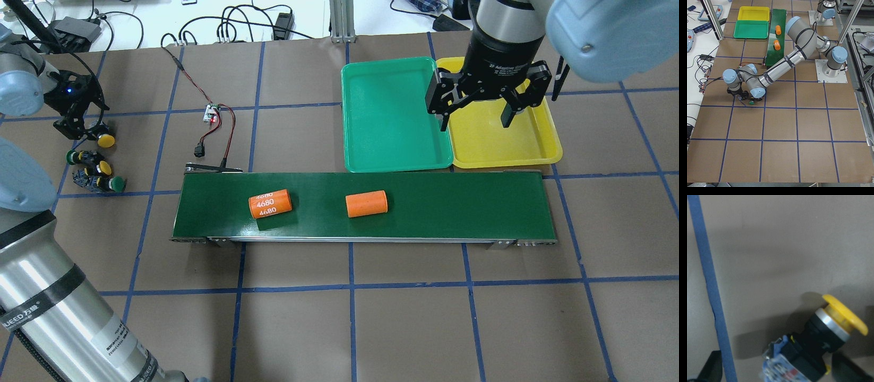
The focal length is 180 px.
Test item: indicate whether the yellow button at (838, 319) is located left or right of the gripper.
Right.

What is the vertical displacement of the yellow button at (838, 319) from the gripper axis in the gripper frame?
0.04 metres up.

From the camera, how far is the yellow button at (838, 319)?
About 0.12 metres.

